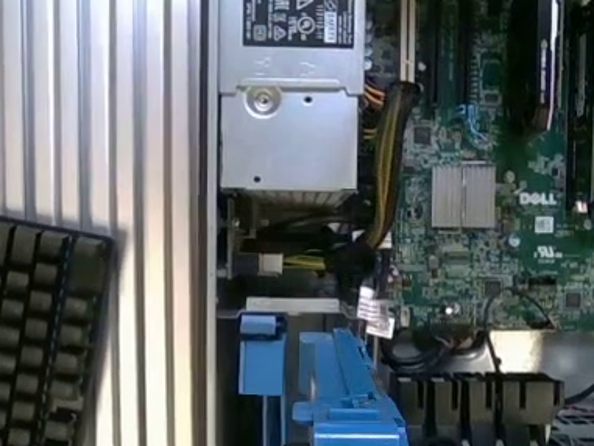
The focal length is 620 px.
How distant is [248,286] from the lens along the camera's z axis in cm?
35.8

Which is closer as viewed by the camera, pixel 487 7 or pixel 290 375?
pixel 290 375

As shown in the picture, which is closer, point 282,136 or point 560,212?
point 282,136

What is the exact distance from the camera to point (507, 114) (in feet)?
1.430

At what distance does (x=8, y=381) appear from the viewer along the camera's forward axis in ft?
1.366

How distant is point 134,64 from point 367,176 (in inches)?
7.57

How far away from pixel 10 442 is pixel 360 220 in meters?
0.284

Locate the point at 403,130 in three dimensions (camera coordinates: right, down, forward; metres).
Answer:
(0.060, -0.052, 0.354)

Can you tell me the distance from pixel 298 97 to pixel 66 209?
24.4 centimetres

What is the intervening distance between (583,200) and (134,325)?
33.0 centimetres

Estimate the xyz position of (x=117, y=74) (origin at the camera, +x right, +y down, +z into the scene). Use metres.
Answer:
(-0.131, -0.108, 0.460)

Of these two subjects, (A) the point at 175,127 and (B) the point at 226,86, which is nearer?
(B) the point at 226,86

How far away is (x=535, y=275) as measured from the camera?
43.0 centimetres

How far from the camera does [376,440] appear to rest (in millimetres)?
121

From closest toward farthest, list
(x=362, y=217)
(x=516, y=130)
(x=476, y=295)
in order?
(x=362, y=217) < (x=516, y=130) < (x=476, y=295)

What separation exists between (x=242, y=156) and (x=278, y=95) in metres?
0.032

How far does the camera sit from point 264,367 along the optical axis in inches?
11.49

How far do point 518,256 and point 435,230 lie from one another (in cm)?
6.2

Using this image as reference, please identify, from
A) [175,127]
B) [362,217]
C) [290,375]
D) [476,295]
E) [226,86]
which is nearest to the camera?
[226,86]

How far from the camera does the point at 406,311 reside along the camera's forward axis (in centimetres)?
42.9

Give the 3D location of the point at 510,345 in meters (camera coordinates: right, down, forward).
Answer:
(0.157, 0.090, 0.441)

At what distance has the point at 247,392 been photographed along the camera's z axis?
0.955ft

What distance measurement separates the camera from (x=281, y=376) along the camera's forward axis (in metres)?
0.293
